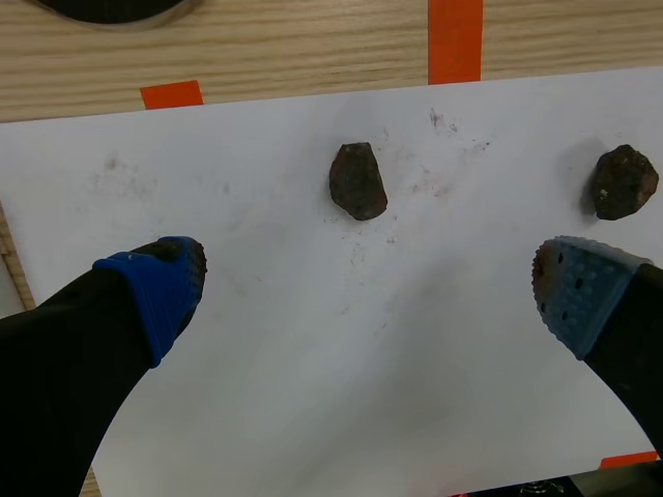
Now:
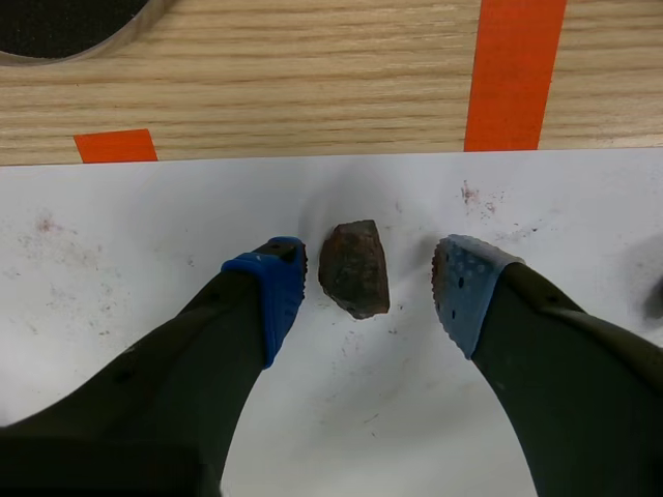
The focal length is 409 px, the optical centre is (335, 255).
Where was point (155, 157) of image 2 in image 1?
[202, 102]
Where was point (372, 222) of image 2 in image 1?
[367, 144]
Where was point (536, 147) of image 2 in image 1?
[479, 78]
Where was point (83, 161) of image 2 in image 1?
[146, 107]
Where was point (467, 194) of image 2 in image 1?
[435, 118]
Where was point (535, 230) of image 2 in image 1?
[488, 144]
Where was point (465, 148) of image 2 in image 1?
[429, 82]
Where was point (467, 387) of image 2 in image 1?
[456, 291]
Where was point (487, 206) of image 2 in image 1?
[451, 127]
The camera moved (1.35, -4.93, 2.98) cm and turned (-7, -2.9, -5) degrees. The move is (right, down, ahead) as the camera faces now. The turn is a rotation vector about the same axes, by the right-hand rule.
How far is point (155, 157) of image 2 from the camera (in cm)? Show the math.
In image 1: (202, 102)
Lens distortion: small
With the camera's turn undone = (202, 102) rotated by (7, 2.9, 5) degrees = (234, 34)
Shift in y = 34 − 157 = -123 px
Pixels from centre = 34 − 255 = -221 px
Depth = (focal length × move down − pixels from centre × move ahead) ÷ shift = (409 × (-4.93) − (-221) × 2.98) ÷ (-123) = (-2016.37 − (-658.58)) ÷ (-123) = -1357.79 ÷ (-123) = 11.0 cm
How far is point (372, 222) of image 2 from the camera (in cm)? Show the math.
In image 1: (367, 144)
Lens distortion: small
With the camera's turn undone = (367, 144) rotated by (7, 2.9, 5) degrees = (402, 92)
Shift in y = 92 − 222 = -130 px
Pixels from centre = 92 − 255 = -163 px
Depth = (focal length × move down − pixels from centre × move ahead) ÷ shift = (409 × (-4.93) − (-163) × 2.98) ÷ (-130) = (-2016.37 − (-485.74)) ÷ (-130) = -1530.63 ÷ (-130) = 11.8 cm
